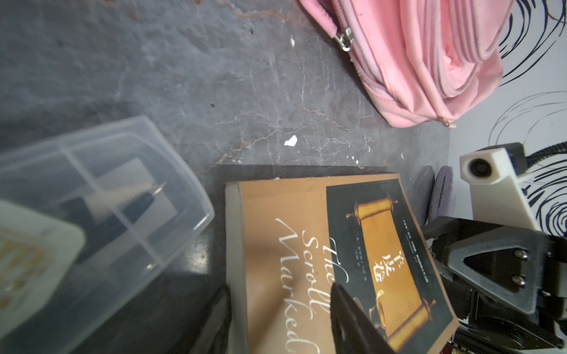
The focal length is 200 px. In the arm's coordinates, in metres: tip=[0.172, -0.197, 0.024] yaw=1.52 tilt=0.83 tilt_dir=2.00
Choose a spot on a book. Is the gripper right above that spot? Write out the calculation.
Book: at (314, 232)
Spot straight below the gripper: (280, 294)
Error right in the image: about 0.028 m
Error up in the image: about 0.020 m
Image right, in the arm's axes = (cos(yaw), sin(yaw)) = (cos(1.52), sin(1.52)) = (0.051, 0.999)
Image up, in the arm's axes = (-sin(yaw), cos(yaw)) = (-0.999, 0.051)
Move = error right * image right + error up * image up = 0.028 * (0.051, 0.999) + 0.020 * (-0.999, 0.051) = (-0.019, 0.029) m
Goal = tip + move = (0.172, -0.197) + (-0.019, 0.029) = (0.153, -0.168) m
Length of the move = sqrt((-0.019)^2 + 0.029^2) = 0.035 m
Lined up (within 0.02 m)? 0.035 >= 0.02, so no
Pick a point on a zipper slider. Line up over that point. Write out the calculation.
Zipper slider: at (345, 38)
Spot straight below the gripper: (280, 294)
Error right in the image: about 0.063 m
Error up in the image: about 0.131 m
Image right, in the arm's axes = (cos(yaw), sin(yaw)) = (cos(1.52), sin(1.52)) = (0.051, 0.999)
Image up, in the arm's axes = (-sin(yaw), cos(yaw)) = (-0.999, 0.051)
Move = error right * image right + error up * image up = 0.063 * (0.051, 0.999) + 0.131 * (-0.999, 0.051) = (-0.128, 0.070) m
Goal = tip + move = (0.172, -0.197) + (-0.128, 0.070) = (0.044, -0.127) m
Length of the move = sqrt((-0.128)^2 + 0.070^2) = 0.146 m
Lined up to begin with (within 0.02 m)? 0.146 >= 0.02, so no
